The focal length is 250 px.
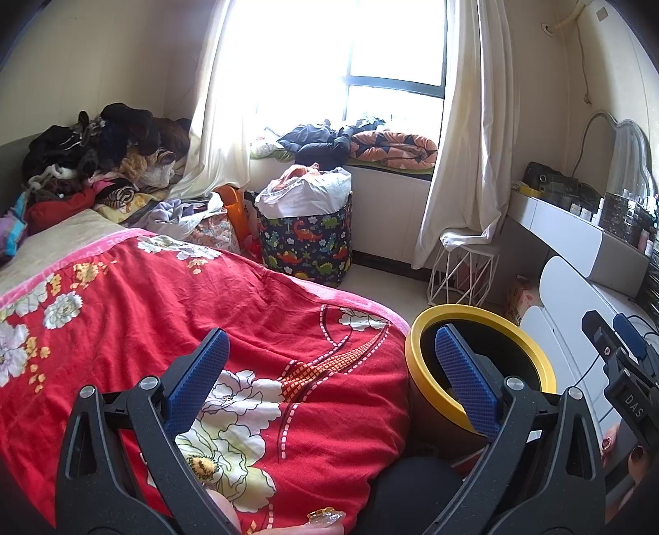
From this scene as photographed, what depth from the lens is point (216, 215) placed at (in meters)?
1.381

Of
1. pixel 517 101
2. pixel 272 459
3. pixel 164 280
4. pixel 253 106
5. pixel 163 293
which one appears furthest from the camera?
pixel 253 106

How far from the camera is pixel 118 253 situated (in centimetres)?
47.5

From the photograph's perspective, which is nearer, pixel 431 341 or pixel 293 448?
pixel 293 448

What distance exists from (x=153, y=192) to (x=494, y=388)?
1859mm

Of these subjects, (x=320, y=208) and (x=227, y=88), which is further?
(x=227, y=88)

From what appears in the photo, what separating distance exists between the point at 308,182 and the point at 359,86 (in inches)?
56.20

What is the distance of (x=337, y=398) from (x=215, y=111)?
1805 millimetres

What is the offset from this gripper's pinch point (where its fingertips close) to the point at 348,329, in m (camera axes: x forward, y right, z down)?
(0.242, 0.029, 0.068)

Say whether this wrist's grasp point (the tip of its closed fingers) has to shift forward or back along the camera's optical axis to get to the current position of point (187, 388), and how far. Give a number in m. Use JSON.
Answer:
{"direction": "back", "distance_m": 0.062}

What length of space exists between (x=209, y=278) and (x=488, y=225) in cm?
122.9

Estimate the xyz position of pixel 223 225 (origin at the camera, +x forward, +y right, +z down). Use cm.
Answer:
(143.6, -64.4, -22.0)

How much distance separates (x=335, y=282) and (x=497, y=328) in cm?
107.6

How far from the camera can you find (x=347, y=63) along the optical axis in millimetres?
1782

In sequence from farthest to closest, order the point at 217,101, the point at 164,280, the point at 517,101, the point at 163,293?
the point at 217,101
the point at 517,101
the point at 164,280
the point at 163,293

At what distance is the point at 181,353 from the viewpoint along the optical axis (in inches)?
10.60

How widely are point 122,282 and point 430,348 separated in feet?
1.943

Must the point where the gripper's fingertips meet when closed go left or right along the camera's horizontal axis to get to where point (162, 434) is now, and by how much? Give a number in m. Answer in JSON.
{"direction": "left", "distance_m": 0.043}

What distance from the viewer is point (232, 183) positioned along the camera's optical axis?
160.4 centimetres

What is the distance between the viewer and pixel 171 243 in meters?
0.588

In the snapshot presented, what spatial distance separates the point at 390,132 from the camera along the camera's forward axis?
4.499 feet

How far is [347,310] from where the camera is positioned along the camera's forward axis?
400 mm

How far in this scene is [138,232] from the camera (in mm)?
605

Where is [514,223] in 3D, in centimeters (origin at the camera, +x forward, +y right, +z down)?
(116.2, 106.4, -22.0)

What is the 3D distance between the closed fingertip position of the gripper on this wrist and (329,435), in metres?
0.164

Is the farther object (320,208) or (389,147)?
(389,147)

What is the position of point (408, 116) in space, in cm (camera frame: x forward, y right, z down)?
(182.5, 67.5, -123.8)
